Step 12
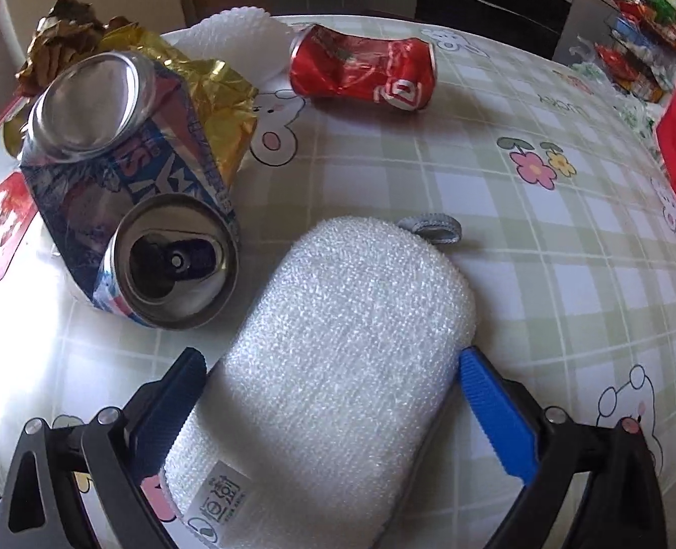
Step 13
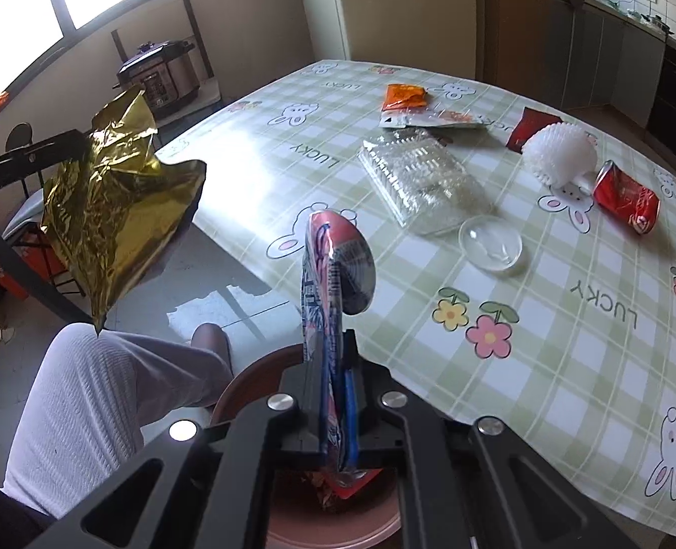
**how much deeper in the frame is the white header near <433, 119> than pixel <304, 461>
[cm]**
34.0cm

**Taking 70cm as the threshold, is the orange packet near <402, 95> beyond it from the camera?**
No

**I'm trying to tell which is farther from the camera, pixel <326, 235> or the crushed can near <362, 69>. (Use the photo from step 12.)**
The crushed can near <362, 69>

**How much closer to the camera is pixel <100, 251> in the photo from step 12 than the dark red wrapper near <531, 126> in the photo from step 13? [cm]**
27.0cm

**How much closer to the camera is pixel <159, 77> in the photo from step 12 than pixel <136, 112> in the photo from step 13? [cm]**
4.7cm

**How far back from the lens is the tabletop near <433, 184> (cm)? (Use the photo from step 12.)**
16.9cm

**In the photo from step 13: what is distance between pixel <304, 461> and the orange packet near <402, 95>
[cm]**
55.7cm

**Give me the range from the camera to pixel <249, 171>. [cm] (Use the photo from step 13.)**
42.2cm

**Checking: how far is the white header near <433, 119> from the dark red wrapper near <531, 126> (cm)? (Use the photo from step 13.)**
16.3cm

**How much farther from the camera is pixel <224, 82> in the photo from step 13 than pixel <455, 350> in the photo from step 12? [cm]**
102.3cm

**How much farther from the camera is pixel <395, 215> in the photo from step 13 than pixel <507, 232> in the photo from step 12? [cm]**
16.6cm

